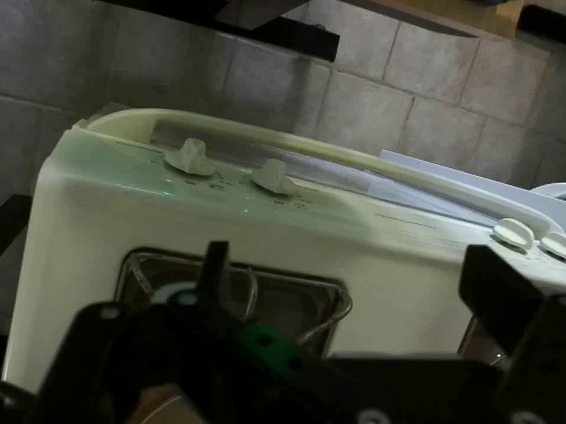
How long would a straight line from the point at (438, 405) to the point at (109, 33) be?
A: 123.0 cm
B: 76.7 cm
C: 47.9 cm
D: 29.9 cm
Answer:
B
Estimate how far from the lens the point at (335, 56) is.
A: 81.6 cm
B: 38.2 cm
C: 17.9 cm
Answer:
A
Need depth of the point at (105, 72) from the camera.
A: 11.5 cm
B: 38.8 cm
C: 71.3 cm
D: 21.1 cm
Answer:
C
Depth of the point at (109, 33) from the viewer?
A: 148.2 cm
B: 33.1 cm
C: 70.1 cm
D: 15.7 cm
Answer:
C
Say the depth of the point at (458, 119).
A: 92.4 cm
B: 19.6 cm
C: 42.6 cm
D: 200.9 cm
Answer:
A
Report the depth value at the point at (556, 337).
A: 6.5 cm
B: 9.6 cm
Answer:
B
